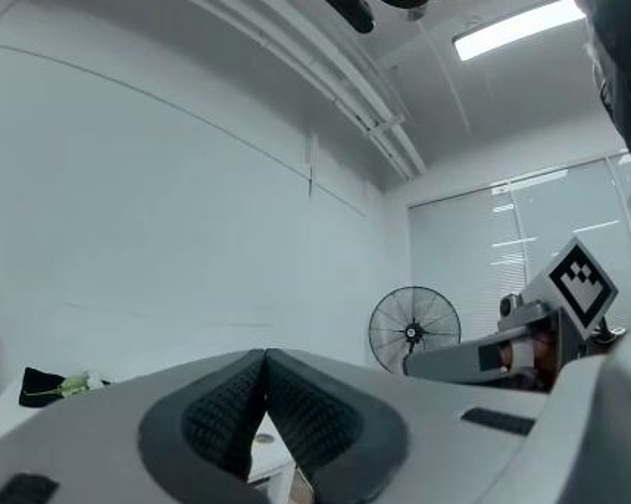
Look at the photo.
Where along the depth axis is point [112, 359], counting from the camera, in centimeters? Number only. 59.8
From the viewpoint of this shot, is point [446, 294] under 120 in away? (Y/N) Y
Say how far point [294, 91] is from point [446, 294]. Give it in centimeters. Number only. 245.3
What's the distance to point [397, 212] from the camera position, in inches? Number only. 104.5
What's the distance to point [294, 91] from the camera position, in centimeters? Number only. 182.1
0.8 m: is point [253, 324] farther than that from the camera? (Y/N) Y
